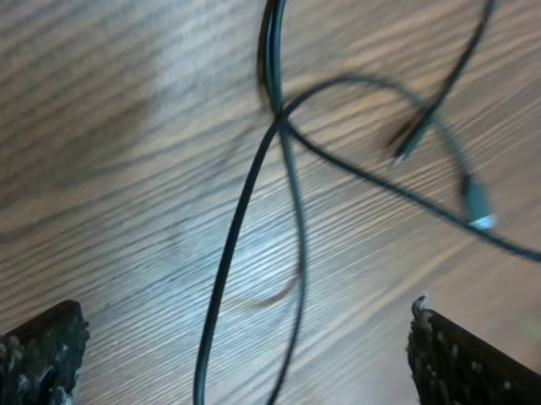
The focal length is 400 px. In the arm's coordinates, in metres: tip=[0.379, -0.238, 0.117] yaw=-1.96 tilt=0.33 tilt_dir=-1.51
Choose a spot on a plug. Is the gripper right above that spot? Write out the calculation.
Plug: pixel (481, 216)
Going straight down, the gripper lands at: (180, 178)
Gap right in the picture ≈ 0.211 m
Gap up in the picture ≈ -0.044 m
Picture right, in the arm's axes = (cos(yaw), sin(yaw)) = (cos(-1.96), sin(-1.96)) = (-0.379, -0.925)
Picture up, in the arm's axes = (-sin(yaw), cos(yaw)) = (0.925, -0.379)
Move = gap right × picture right + gap up × picture up = 0.211 × (-0.379, -0.925) + (-0.044) × (0.925, -0.379) = (-0.121, -0.178) m
Goal = tip + move = (0.379, -0.238) + (-0.121, -0.178) = (0.258, -0.416) m
Distance to move = √((-0.121)² + (-0.178)²) = 0.215 m
Lined up (within 0.02 m)? 0.215 ≥ 0.02, so no
